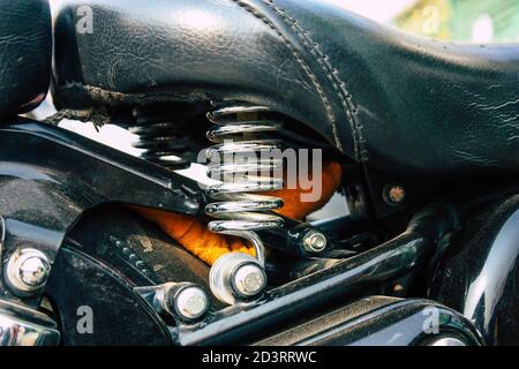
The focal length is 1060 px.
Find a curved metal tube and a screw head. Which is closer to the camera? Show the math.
Curved metal tube: pixel (328, 283), depth ≈ 104.5 cm
Screw head: pixel (28, 270), depth ≈ 91.7 cm
Compare the depths: 91.7 < 104.5
Answer: screw head
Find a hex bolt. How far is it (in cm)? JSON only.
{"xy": [237, 278], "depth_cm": 100.6}
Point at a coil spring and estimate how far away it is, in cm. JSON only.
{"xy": [249, 174], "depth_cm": 104.7}
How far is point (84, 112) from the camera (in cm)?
105.7
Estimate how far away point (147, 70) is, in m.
0.99
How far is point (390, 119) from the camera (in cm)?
102.0
